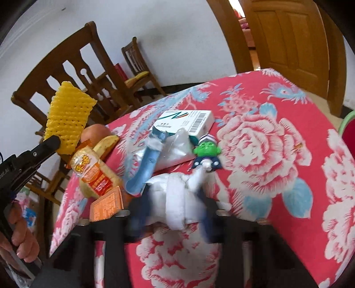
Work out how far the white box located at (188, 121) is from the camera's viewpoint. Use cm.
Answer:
That's 18.3 centimeters.
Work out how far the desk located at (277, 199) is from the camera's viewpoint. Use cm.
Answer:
That's 8.9 centimeters.
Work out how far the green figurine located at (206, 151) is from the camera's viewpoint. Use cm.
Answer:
That's 14.1 centimeters.
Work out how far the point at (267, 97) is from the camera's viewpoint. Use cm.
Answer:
That's 16.9 centimeters.
